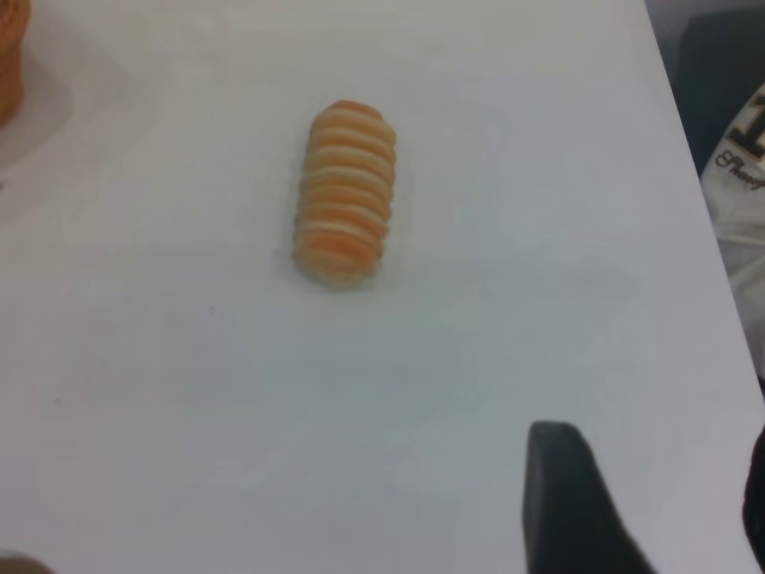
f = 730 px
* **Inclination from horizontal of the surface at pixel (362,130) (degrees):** 12 deg
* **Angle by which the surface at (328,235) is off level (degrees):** 19 deg
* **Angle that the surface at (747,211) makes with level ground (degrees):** 60 deg
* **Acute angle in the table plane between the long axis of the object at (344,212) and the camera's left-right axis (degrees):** 85 deg
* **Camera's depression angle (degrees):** 58 deg
